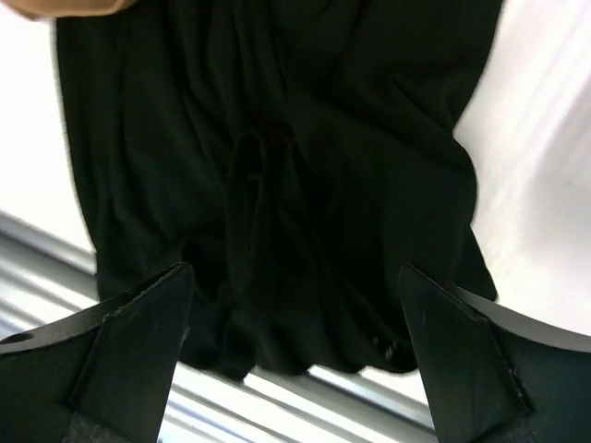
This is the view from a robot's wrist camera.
Work out how far the gripper fingertips are from the fabric at x=261, y=142. In mm, please. Spell it out.
Eighty millimetres

